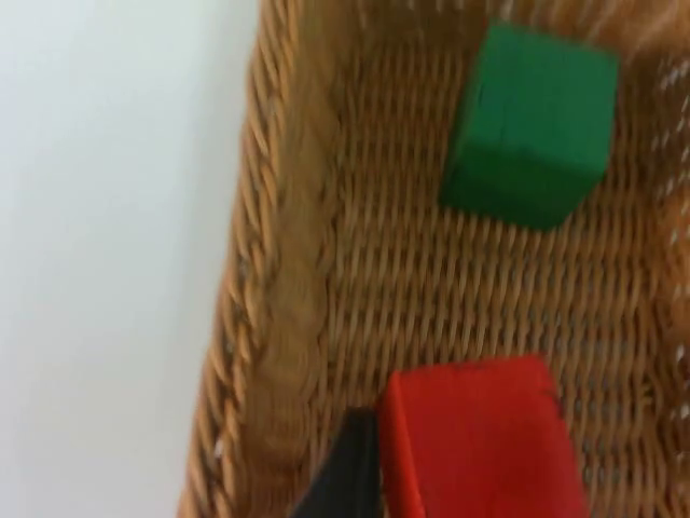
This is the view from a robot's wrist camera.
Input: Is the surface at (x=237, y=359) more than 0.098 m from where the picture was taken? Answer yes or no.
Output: yes
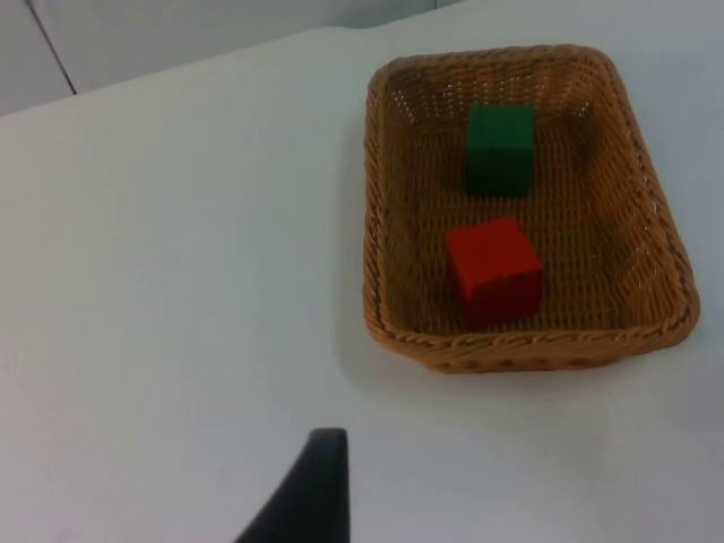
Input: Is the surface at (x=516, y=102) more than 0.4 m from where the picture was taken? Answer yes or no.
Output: yes
